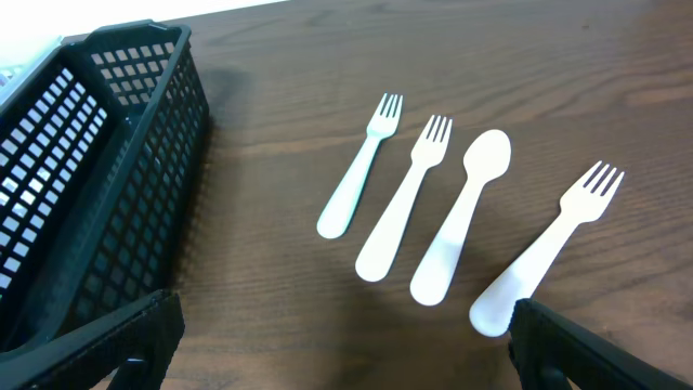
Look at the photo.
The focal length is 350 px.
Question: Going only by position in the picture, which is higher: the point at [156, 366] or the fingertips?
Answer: The fingertips.

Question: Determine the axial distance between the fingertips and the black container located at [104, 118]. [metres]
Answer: ~0.278 metres.

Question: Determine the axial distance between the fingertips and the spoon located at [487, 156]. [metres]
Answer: ~0.200 metres.

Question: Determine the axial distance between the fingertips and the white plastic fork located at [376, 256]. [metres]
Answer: ~0.130 metres.

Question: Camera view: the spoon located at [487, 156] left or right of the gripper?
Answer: Right.

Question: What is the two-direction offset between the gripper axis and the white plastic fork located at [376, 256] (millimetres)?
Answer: 22 millimetres to the right; 68 millimetres down.

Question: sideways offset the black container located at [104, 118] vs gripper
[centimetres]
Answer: 24.3 centimetres to the left.

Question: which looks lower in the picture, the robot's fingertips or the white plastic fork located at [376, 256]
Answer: The robot's fingertips.

